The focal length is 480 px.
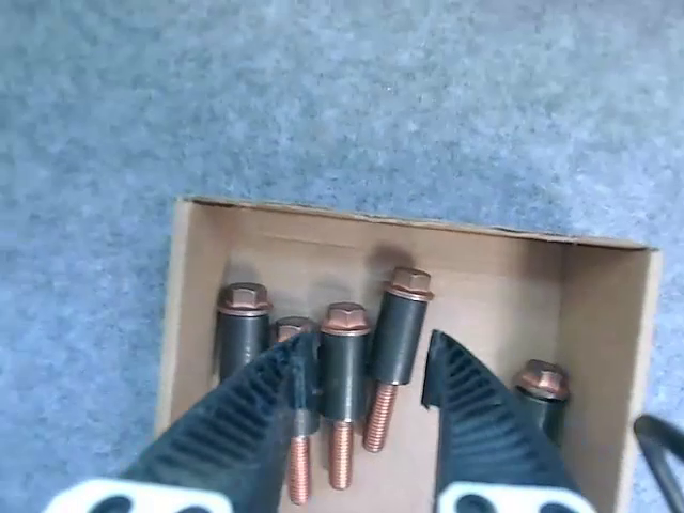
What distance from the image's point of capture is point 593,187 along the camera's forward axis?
0.195m

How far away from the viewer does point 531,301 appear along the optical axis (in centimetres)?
19.6

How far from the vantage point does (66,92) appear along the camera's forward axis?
0.613 ft

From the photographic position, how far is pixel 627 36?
7.50 inches

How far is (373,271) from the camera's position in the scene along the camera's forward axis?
194 millimetres

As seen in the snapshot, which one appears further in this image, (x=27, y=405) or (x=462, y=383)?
(x=27, y=405)

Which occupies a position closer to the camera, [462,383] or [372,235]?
[462,383]

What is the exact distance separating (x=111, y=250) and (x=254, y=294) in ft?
0.211

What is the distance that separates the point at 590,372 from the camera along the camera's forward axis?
0.174 m

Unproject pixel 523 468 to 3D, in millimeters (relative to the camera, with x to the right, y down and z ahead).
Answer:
(28, 36, 82)

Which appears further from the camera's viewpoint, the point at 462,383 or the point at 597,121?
the point at 597,121

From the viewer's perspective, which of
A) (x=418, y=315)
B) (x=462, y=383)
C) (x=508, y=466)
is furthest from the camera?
(x=418, y=315)

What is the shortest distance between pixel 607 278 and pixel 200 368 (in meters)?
0.147

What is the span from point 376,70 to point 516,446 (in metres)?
0.150

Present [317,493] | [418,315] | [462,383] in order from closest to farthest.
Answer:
[462,383]
[418,315]
[317,493]

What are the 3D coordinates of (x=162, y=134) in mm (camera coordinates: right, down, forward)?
(-75, -48, 189)

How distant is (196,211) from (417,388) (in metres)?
0.113

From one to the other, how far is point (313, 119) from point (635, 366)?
142mm

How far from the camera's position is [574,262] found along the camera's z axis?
188 mm

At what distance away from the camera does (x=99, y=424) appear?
0.198 meters

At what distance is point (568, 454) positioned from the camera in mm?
185

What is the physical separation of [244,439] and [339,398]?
9.5 cm

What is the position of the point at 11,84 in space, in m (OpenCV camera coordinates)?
(-0.133, -0.067, 0.186)
